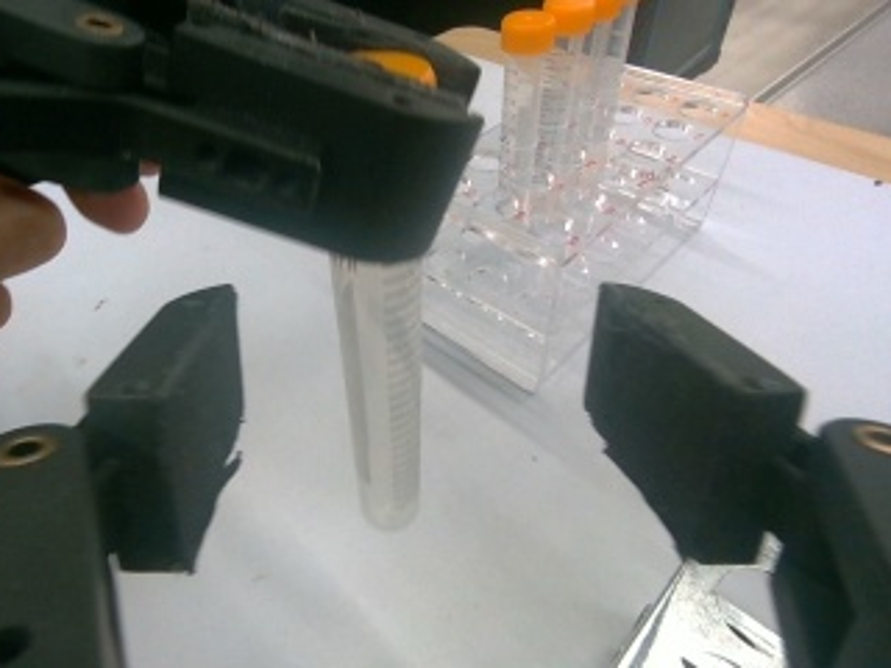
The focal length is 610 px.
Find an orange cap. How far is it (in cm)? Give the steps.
Location: (522, 45)
Opposite edges: (502, 32), (555, 32)
Span in the image = 555 - 502 = 53 px
Actual span ~ 2.0 cm
Distance from the camera = focal length * actual span / span in the image = 610 * 2.0 / 53 = 23.0 cm
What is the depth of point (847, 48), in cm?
203.6
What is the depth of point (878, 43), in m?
2.05
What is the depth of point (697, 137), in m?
0.26
